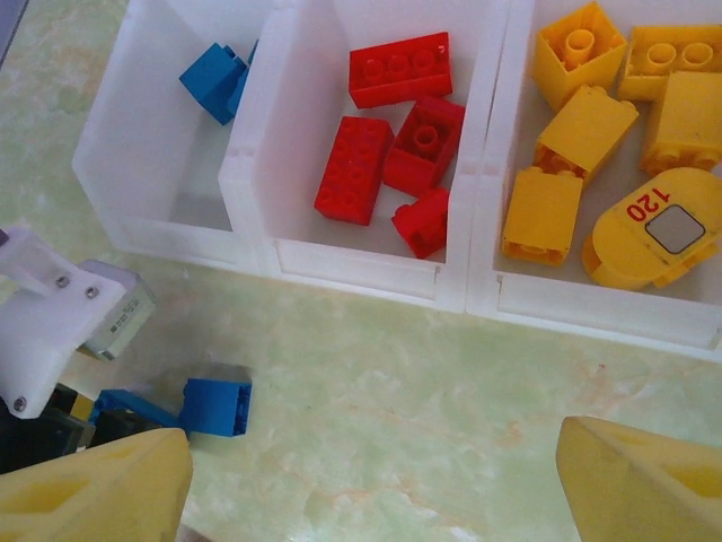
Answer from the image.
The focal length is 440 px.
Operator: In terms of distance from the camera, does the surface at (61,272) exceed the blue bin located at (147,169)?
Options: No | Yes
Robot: No
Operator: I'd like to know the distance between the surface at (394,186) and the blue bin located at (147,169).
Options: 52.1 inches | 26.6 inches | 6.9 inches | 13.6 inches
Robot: 6.9 inches
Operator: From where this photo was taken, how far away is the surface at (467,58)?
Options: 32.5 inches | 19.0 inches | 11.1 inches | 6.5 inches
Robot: 11.1 inches
